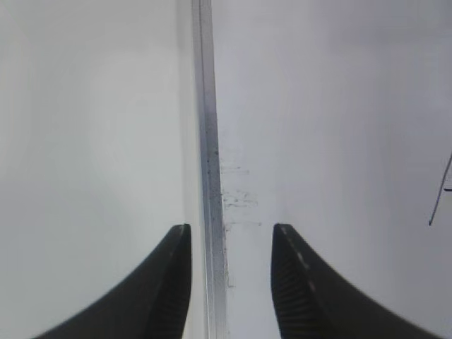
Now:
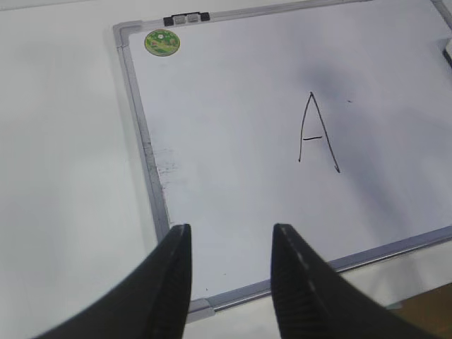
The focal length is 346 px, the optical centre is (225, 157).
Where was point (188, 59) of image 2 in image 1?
[297, 20]
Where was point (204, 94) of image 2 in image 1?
[310, 87]
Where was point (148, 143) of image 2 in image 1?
[215, 153]
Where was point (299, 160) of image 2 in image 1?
[429, 223]
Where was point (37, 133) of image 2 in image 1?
[58, 107]
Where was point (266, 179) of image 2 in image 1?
[375, 245]
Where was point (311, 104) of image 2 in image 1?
out of view
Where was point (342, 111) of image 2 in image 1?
out of view
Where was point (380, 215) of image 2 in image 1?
out of view
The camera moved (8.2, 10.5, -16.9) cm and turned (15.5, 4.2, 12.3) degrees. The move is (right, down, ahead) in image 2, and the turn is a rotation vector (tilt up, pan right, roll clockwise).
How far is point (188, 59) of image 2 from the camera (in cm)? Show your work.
Match in image 1: (297, 20)
Lens distortion: small
With the camera's turn undone = (297, 20) rotated by (-15.5, -4.2, -12.3) degrees = (248, 112)
Parallax in x = 248 − 188 = 60 px
Pixels from centre = 248 − 225 = 23 px
Depth = (focal length × move right − pixels from centre × move ahead) / parallax = (346 × 8.2 − 23 × (-16.9)) / 60 = (2837.2 − (-388.7)) / 60 = 3225.9 / 60 = 53.8 cm
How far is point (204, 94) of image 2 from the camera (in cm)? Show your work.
Match in image 1: (310, 87)
Lens distortion: small
With the camera's turn undone = (310, 87) rotated by (-15.5, -4.2, -12.3) degrees = (276, 168)
Parallax in y = 168 − 94 = 74 px
Pixels from centre = 168 − 157 = 11 px
Depth = (focal length × move down − pixels from centre × move ahead) / parallax = (346 × 10.5 − 11 × (-16.9)) / 74 = (3633 − (-185.9)) / 74 = 3818.9 / 74 = 51.6 cm
